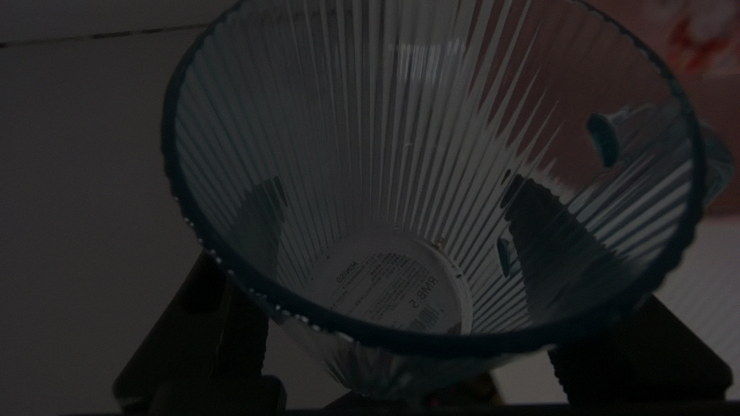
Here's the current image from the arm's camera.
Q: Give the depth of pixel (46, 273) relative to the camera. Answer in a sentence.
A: It's about 12.8 inches away.
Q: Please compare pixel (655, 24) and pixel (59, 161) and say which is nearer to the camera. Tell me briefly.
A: Looks like pixel (655, 24).
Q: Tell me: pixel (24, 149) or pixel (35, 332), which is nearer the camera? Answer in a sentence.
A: It's pixel (35, 332).
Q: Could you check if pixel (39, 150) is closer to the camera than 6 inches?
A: No.
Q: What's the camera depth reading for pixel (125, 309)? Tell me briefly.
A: Maybe 12.4 inches.
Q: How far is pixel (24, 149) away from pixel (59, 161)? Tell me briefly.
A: About 1.5 inches apart.
